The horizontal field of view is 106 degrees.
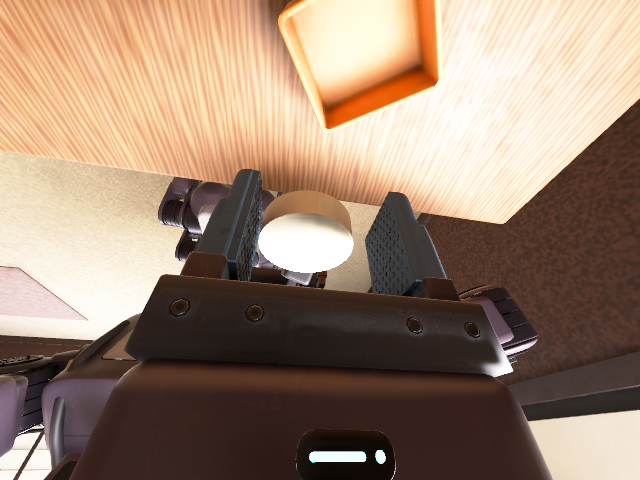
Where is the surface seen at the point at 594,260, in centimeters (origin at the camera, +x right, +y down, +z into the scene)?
(77.3, 5.8, 68.4)

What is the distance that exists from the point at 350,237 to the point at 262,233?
5.0cm

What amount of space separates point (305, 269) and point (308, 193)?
0.055 meters

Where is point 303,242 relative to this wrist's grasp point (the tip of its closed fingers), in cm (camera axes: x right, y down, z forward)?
(-1.0, 1.8, 1.2)

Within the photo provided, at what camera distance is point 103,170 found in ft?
4.320

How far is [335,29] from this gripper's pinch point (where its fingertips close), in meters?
0.263

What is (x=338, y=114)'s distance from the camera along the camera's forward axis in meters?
0.311

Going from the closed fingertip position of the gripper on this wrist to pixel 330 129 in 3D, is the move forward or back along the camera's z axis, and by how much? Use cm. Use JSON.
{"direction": "forward", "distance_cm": 16.6}

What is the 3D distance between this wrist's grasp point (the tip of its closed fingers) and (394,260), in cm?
4.8

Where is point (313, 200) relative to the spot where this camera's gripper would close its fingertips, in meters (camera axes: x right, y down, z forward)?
(-0.004, -0.005, 0.000)

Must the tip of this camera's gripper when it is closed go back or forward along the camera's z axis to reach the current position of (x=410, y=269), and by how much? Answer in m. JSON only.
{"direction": "back", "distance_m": 0.039}

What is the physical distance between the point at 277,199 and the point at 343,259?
0.182ft

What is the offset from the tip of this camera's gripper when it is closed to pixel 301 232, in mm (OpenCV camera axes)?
(-10, 12, 5)

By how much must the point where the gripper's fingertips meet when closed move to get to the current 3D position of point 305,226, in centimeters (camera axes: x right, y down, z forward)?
(-0.8, 0.9, 0.1)

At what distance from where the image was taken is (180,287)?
6.2cm

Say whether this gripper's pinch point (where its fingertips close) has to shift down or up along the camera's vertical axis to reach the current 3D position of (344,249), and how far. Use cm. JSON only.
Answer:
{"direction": "down", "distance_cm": 2.2}

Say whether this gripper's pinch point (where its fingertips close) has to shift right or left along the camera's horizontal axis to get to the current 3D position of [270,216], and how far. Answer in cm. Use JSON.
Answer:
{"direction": "left", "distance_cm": 2.7}

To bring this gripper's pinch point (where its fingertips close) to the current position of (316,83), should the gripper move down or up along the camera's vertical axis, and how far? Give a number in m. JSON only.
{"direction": "up", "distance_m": 0.184}

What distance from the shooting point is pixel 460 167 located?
1.364 ft

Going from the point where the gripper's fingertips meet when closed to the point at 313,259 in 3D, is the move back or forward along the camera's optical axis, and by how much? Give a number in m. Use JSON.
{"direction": "forward", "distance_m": 0.025}
